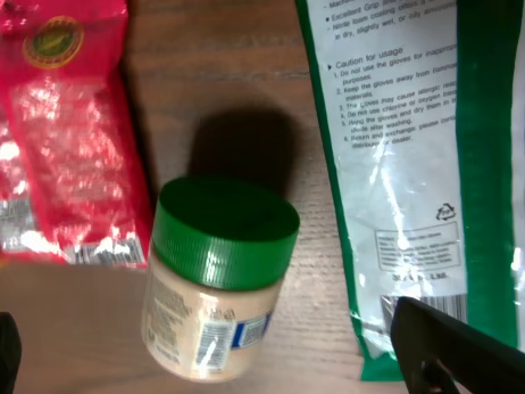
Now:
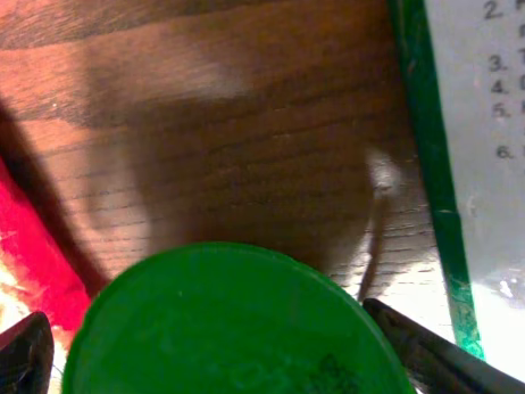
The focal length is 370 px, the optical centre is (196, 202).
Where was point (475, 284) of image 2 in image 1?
[343, 200]
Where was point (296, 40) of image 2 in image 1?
[280, 94]
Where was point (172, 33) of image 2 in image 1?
[232, 84]
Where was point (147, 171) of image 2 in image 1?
[205, 144]
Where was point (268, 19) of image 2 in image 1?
[271, 85]
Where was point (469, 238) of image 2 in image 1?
[339, 177]
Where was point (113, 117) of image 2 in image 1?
[196, 116]
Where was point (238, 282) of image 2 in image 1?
[247, 188]
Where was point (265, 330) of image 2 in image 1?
[257, 204]
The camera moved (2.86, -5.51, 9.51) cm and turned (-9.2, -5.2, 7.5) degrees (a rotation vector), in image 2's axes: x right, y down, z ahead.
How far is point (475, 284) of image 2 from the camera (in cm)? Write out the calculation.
Match in image 1: (343, 200)
Lens distortion: small
With the camera's turn undone = (343, 200) rotated by (9.2, 5.2, -7.5) degrees = (381, 116)
Parallax in y = 116 - 284 = -168 px
Pixels from centre = 116 - 202 = -86 px
Depth = (focal length * move down - pixels from centre * move ahead) / parallax = (370 * (-5.51) - (-86) * 9.51) / (-168) = (-2038.7 - (-817.86)) / (-168) = -1220.84 / (-168) = 7.3 cm
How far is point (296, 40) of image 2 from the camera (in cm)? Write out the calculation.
Match in image 1: (280, 94)
Lens distortion: small
With the camera's turn undone = (280, 94) rotated by (9.2, 5.2, -7.5) degrees = (303, 9)
Parallax in y = 9 - 40 = -31 px
Pixels from centre = 9 - 202 = -193 px
Depth = (focal length * move down - pixels from centre * move ahead) / parallax = (370 * (-5.51) - (-193) * 9.51) / (-31) = (-2038.7 - (-1835.43)) / (-31) = -203.27 / (-31) = 6.6 cm
